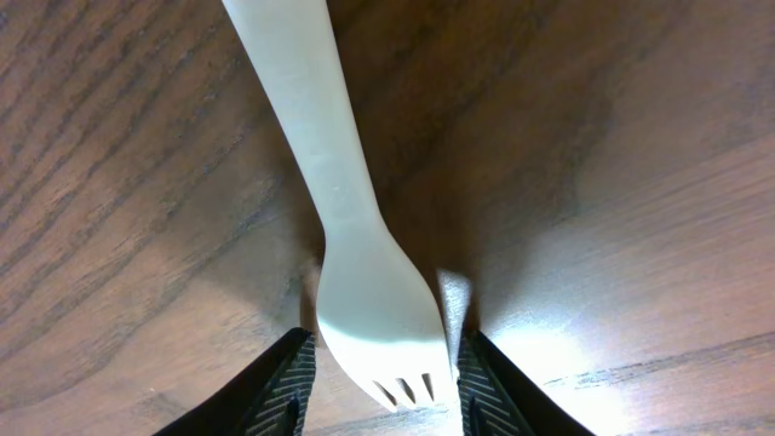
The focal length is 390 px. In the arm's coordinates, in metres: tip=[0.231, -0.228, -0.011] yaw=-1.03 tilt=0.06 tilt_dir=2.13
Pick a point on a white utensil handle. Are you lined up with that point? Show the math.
White utensil handle: pixel (283, 26)
Spot straight below the gripper: (383, 360)
Gap right in the image ≈ -0.017 m
Gap up in the image ≈ 0.073 m
Image right, in the arm's axes = (cos(yaw), sin(yaw)) = (cos(-1.03), sin(-1.03)) = (0.515, -0.857)
Image up, in the arm's axes = (-sin(yaw), cos(yaw)) = (0.857, 0.515)
Move = gap right × image right + gap up × image up = -0.017 × (0.515, -0.857) + 0.073 × (0.857, 0.515) = (0.054, 0.052) m
New position = tip + move = (0.231, -0.228) + (0.054, 0.052) = (0.285, -0.176) m
Length of the move = √(0.054² + 0.052²) = 0.075 m
Lined up (within 0.02 m)? 0.075 ≥ 0.02, so no
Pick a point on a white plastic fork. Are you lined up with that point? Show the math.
White plastic fork: pixel (378, 309)
Spot straight below the gripper: (383, 360)
Gap right in the image ≈ -0.001 m
Gap up in the image ≈ 0.016 m
Image right, in the arm's axes = (cos(yaw), sin(yaw)) = (cos(-1.03), sin(-1.03)) = (0.515, -0.857)
Image up, in the arm's axes = (-sin(yaw), cos(yaw)) = (0.857, 0.515)
Move = gap right × image right + gap up × image up = -0.001 × (0.515, -0.857) + 0.016 × (0.857, 0.515) = (0.013, 0.009) m
New position = tip + move = (0.231, -0.228) + (0.013, 0.009) = (0.244, -0.219) m
Length of the move = √(0.013² + 0.009²) = 0.016 m
Lined up (within 0.02 m)? 0.016 < 0.02, so yes
